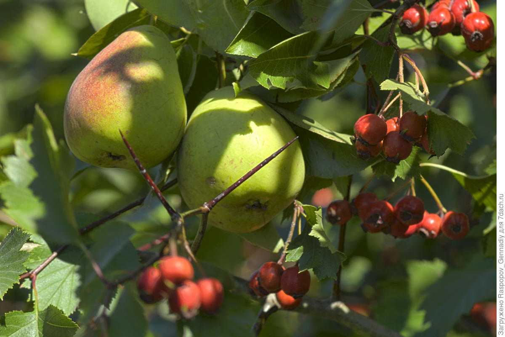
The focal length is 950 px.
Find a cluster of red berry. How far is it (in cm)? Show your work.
Position in the image: (398, 217)
Edges: (328, 208), (469, 227)
Size in pixels = √((469 − 328)² + (227 − 208)²) = 142 px
True size ≈ 6.3 cm
Distance from the camera = focal length × true size ÷ size in pixels = 950 × 6.3 ÷ 142 = 42.1 cm
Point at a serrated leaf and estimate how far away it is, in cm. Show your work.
Position in the image: (291, 65)
Edges: (249, 66), (326, 65)
Size in pixels = √((326 − 249)² + (66 − 65)²) = 77 px
True size ≈ 3.1 cm
Distance from the camera = focal length × true size ÷ size in pixels = 950 × 3.1 ÷ 77 = 38.2 cm
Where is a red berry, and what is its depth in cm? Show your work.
Position in the image: (477, 31)
Edges: (476, 11), (480, 51)
Size in pixels = √((480 − 476)² + (51 − 11)²) = 40 px
True size ≈ 1.7 cm
Distance from the camera = focal length × true size ÷ size in pixels = 950 × 1.7 ÷ 40 = 40.4 cm
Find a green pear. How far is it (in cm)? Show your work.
Position in the image: (235, 155)
Edges: (214, 90), (260, 227)
Size in pixels = √((260 − 214)² + (227 − 90)²) = 145 px
True size ≈ 5.7 cm
Distance from the camera = focal length × true size ÷ size in pixels = 950 × 5.7 ÷ 145 = 37.3 cm
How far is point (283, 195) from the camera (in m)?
0.383
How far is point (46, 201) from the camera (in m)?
0.316
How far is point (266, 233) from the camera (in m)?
0.424
